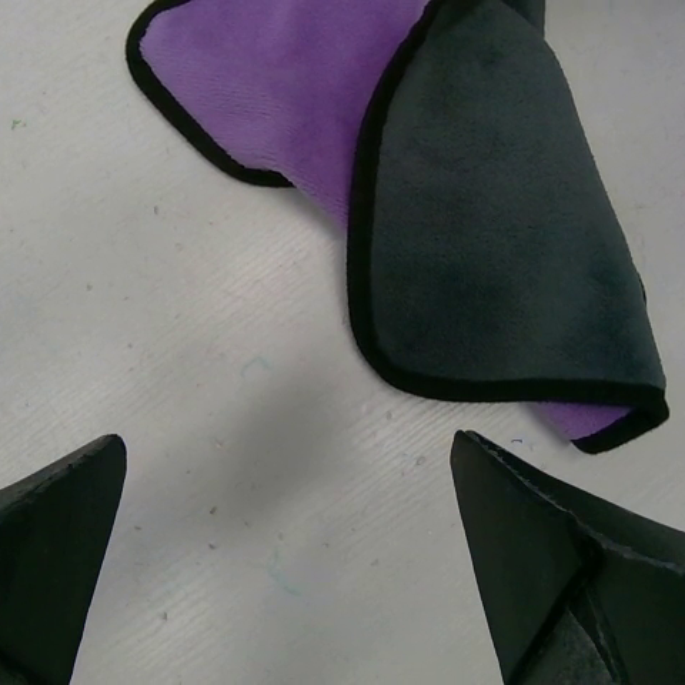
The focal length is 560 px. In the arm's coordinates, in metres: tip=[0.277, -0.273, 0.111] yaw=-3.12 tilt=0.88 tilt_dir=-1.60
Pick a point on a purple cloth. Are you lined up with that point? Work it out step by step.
Purple cloth: pixel (274, 77)
Spot straight below the gripper: (284, 410)
Error right in the image ≈ -0.006 m
Error up in the image ≈ 0.146 m
Image right, in the arm's axes = (cos(yaw), sin(yaw)) = (cos(-3.12), sin(-3.12)) = (-1.000, -0.022)
Image up, in the arm's axes = (-sin(yaw), cos(yaw)) = (0.022, -1.000)
Move = error right × image right + error up × image up = -0.006 × (-1.000, -0.022) + 0.146 × (0.022, -1.000) = (0.009, -0.146) m
Target = tip + move = (0.277, -0.273) + (0.009, -0.146) = (0.286, -0.419) m
Length of the move = √(0.009² + (-0.146)²) = 0.146 m
Lined up (within 0.02 m)? 0.146 ≥ 0.02, so no
